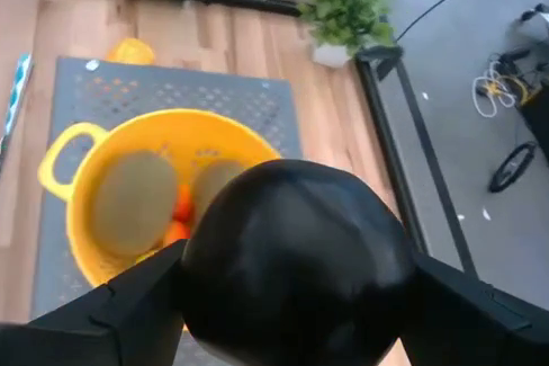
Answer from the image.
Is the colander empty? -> No, there are several things inside the colander.
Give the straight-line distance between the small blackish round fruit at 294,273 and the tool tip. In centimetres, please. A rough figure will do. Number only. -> 3
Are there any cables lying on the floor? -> Yes, on the right side.
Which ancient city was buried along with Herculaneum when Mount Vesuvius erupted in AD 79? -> Pompeii was buried by the eruption of Mount Vesuvius.
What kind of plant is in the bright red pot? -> The pot is white, and it holds a small leafy green plant.
